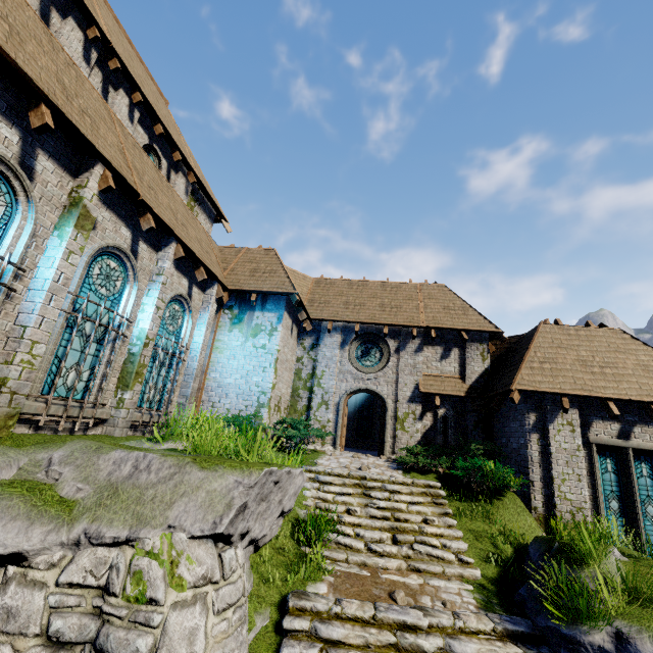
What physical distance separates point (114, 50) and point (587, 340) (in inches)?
781

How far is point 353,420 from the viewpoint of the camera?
19.7 m

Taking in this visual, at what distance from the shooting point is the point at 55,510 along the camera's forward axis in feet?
11.8

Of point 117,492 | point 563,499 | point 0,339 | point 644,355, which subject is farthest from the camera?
point 644,355

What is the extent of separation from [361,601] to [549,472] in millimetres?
7680

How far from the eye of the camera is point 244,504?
3984mm

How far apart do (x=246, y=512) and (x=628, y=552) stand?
9332mm

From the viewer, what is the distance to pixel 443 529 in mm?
8977

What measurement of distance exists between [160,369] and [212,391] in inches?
101

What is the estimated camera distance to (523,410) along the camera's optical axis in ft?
37.0

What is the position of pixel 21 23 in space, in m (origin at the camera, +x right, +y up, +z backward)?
(-6.13, 6.08, -6.57)

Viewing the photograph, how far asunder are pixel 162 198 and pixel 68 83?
3.50m

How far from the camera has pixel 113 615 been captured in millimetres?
3119

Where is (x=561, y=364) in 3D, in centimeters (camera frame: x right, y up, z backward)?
(847, -138, -1177)

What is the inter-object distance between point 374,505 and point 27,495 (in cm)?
817

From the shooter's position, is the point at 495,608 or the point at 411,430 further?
the point at 411,430

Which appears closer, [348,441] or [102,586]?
[102,586]

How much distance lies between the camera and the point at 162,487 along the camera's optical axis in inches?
159

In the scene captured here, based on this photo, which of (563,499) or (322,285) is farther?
(322,285)

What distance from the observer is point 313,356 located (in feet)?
51.9

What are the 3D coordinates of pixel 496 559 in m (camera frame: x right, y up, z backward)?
(4.36, -5.98, -8.38)

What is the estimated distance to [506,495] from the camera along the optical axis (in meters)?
10.4

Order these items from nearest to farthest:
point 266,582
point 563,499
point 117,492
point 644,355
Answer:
point 117,492 → point 266,582 → point 563,499 → point 644,355
